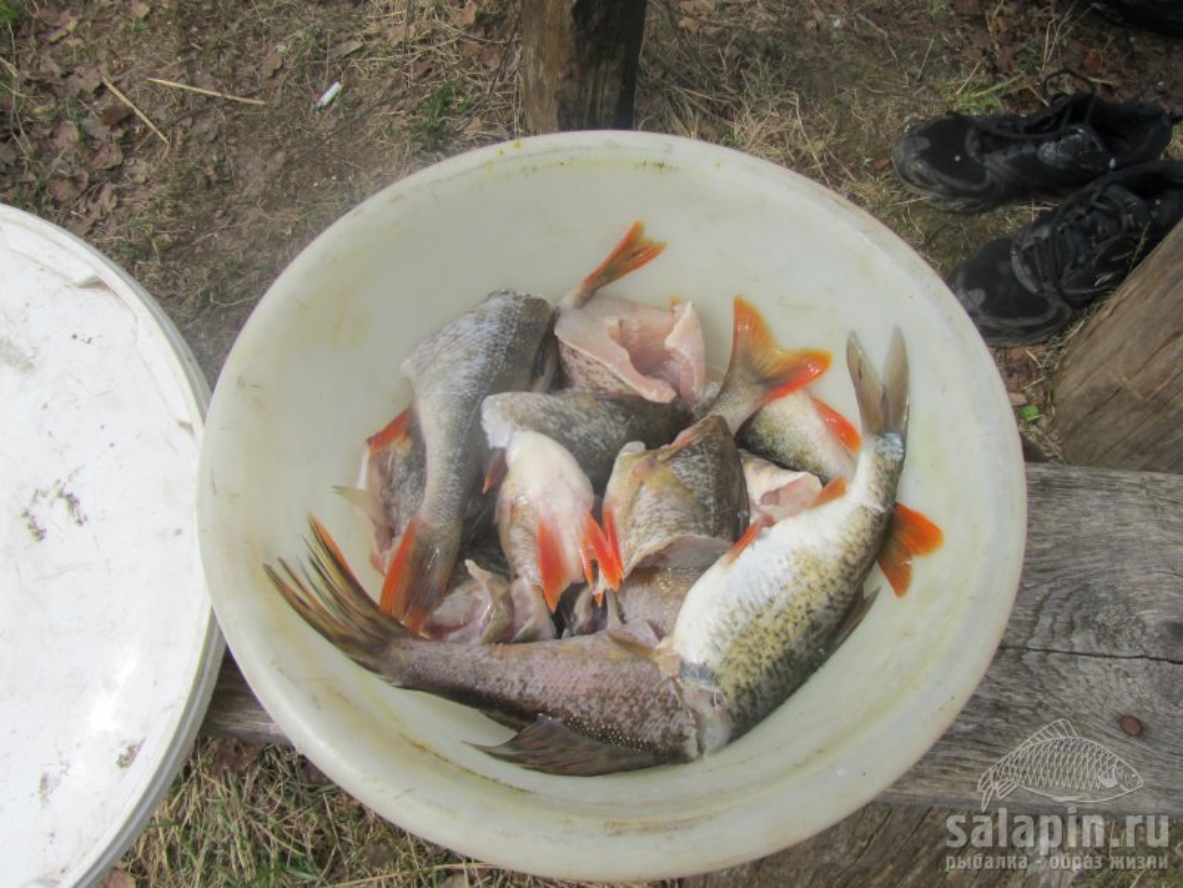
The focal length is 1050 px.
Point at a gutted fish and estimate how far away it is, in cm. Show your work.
Location: (791, 577)
Edge pixels: (700, 731), (904, 347)
Size in the image = √((904 − 700)² + (731 − 347)²) = 435 px
Physical size ≈ 20.0 cm
Depth = focal length × physical size ÷ size in the image = 1050 × 20.0 ÷ 435 = 48.3 cm
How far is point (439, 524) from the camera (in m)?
0.517
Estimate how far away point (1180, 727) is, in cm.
56.0
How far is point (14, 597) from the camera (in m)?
0.600
